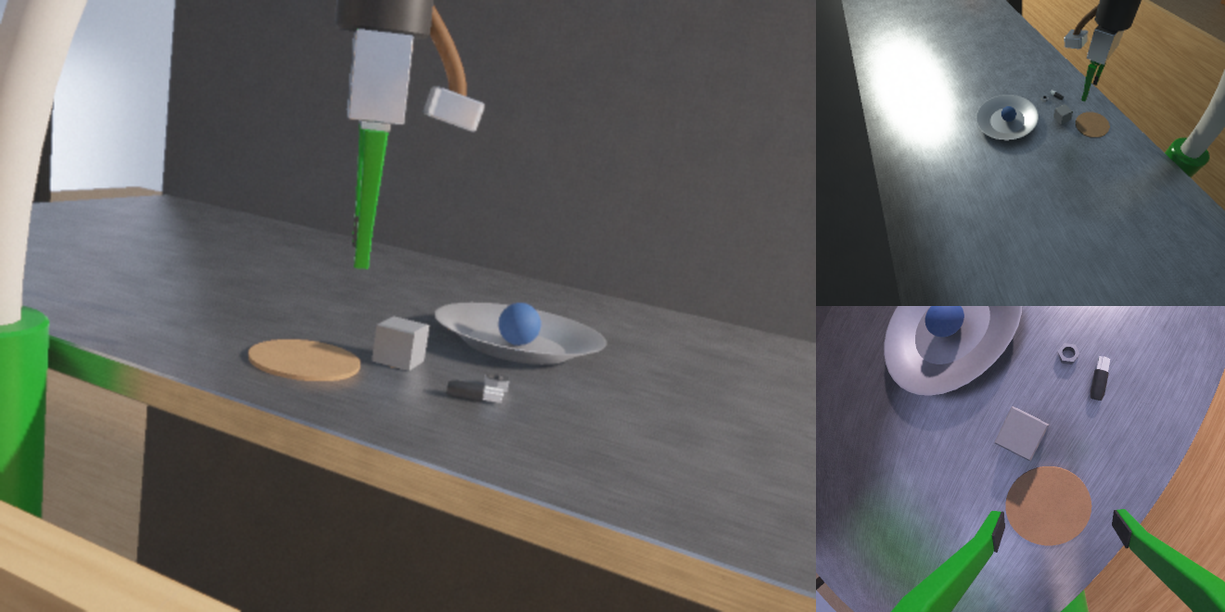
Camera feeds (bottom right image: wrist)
Quick one: depth of the block, in mm? -> 174 mm
how much to nudge the hand left or right for the block
Measure in mm. -> Left: 28 mm
alignment move for the ball, in mm? -> Left: 105 mm, up: 164 mm
The block: how far above or below the gripper axis, as the wrist camera sees it, in mm? -> Up: 47 mm
Please estimate how far the ball lies ahead of the gripper tips along its pointing axis. Measure in mm. -> 65 mm
